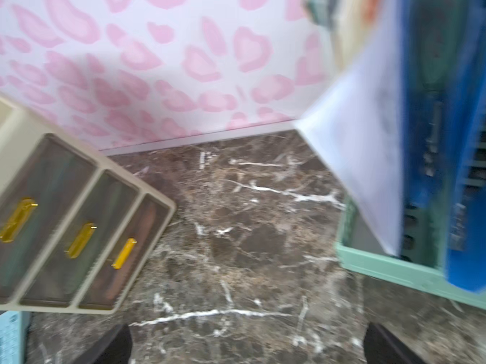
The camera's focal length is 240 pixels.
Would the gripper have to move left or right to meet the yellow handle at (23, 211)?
left
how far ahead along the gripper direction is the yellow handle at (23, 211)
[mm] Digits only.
156
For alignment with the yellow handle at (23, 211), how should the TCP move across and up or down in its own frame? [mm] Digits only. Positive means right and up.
-233, -33
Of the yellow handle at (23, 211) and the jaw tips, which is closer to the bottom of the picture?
the jaw tips
